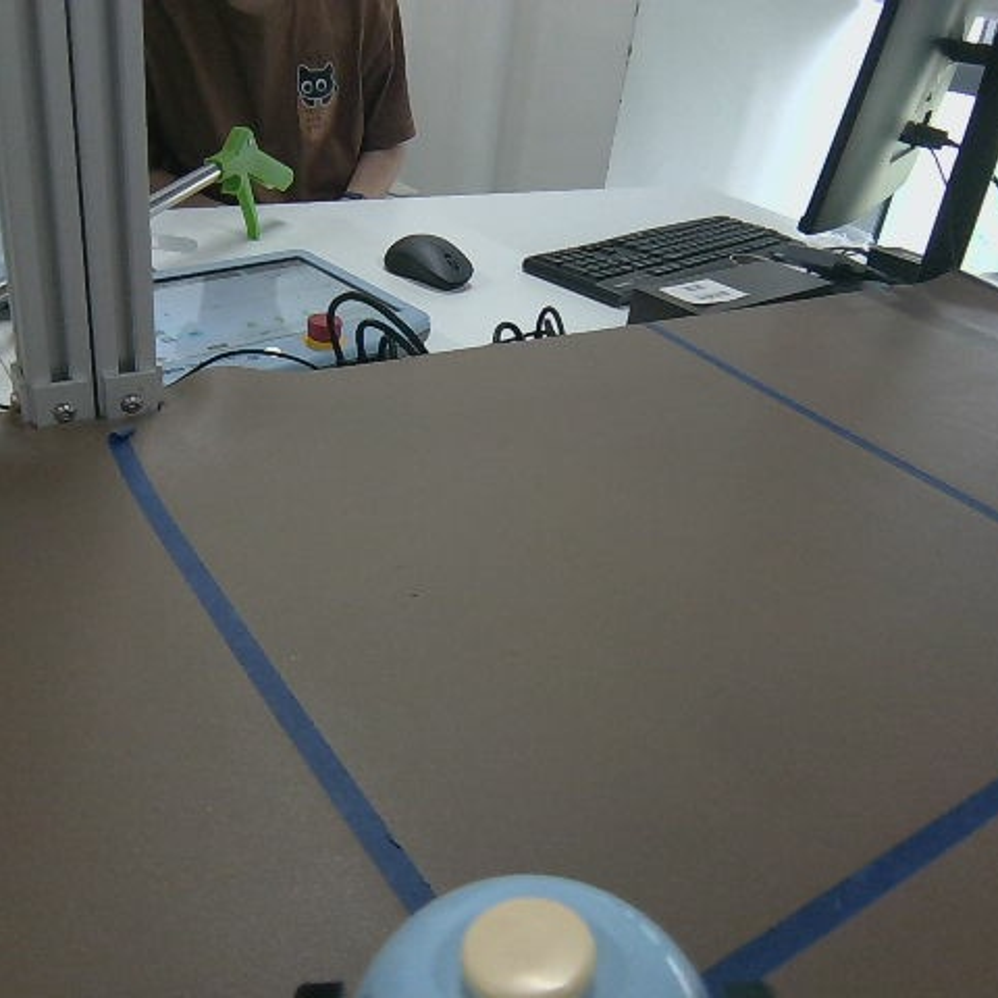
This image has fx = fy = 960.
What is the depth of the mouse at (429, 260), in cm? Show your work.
Actual span ≈ 9.1 cm
Endpoints: (391, 247), (472, 275)
Span in the image = √((472 − 391)² + (275 − 247)²) = 86 px
Depth = focal length × actual span ÷ span in the image = 960 × 9.1 ÷ 86 = 101.6 cm
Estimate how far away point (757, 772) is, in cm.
33.5
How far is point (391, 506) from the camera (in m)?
0.45
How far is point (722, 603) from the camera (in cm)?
42.0
